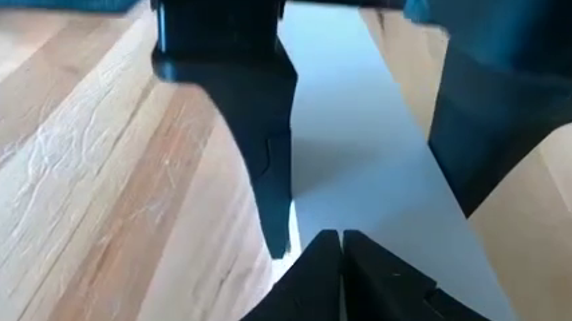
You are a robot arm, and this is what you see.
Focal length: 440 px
The distance between the lens and the point at (295, 276) is 7.7 cm.
As the crow flies, the point at (294, 294) to the point at (433, 298) is 2.2 cm.
The range from the camera to the point at (294, 294) is 7.0 cm.
Along the camera's viewing axis, the point at (433, 298) is 6.8 cm out.
The photo places the point at (452, 304) at a depth of 6.6 cm.
Going straight from the point at (401, 296) to the point at (295, 276) covers 1.9 cm.
The point at (265, 309) appears at a camera distance of 6.5 cm.
The depth of the point at (394, 314) is 6.4 cm.
